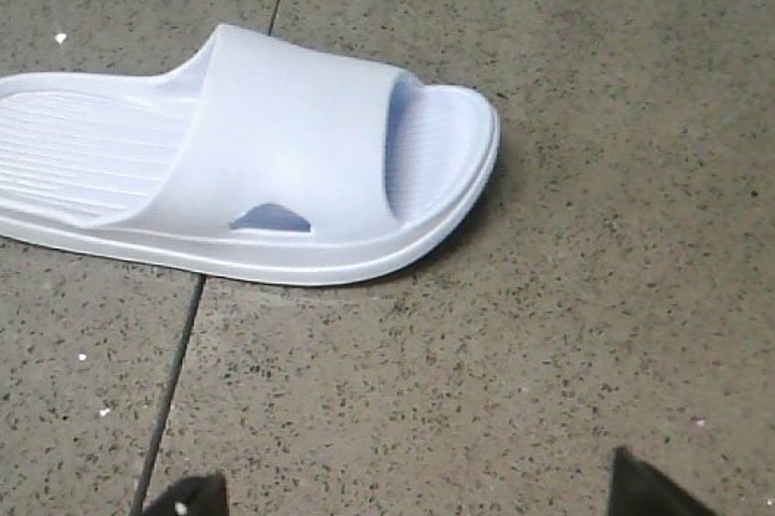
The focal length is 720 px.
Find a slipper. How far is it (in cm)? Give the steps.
Position in the image: (274, 162)
Opposite edges: (197, 270), (238, 28)
Apparent size = √((238 - 197)² + (270 - 28)²) = 245 px
True size ≈ 10.0 cm
Depth = focal length · true size / apparent size = 720 · 10.0 / 245 = 29.4 cm
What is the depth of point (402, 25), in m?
0.390
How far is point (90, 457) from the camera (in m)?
0.265
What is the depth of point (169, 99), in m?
0.326
